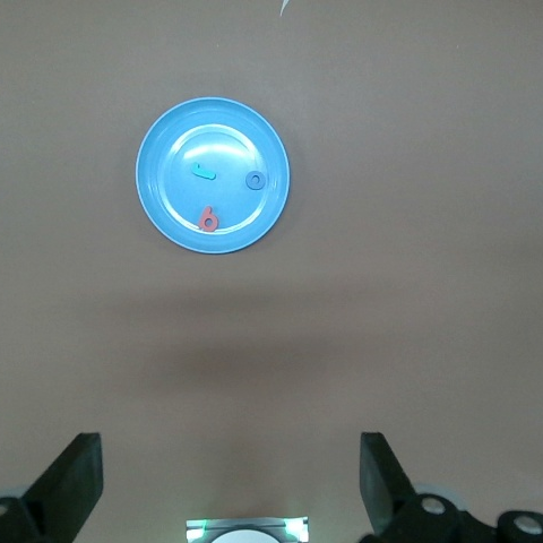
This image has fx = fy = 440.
<question>For a two-finger grasp, how wide is the blue plate?
A. 0.102 meters
B. 0.053 meters
C. 0.379 meters
D. 0.196 meters</question>
<answer>D.</answer>
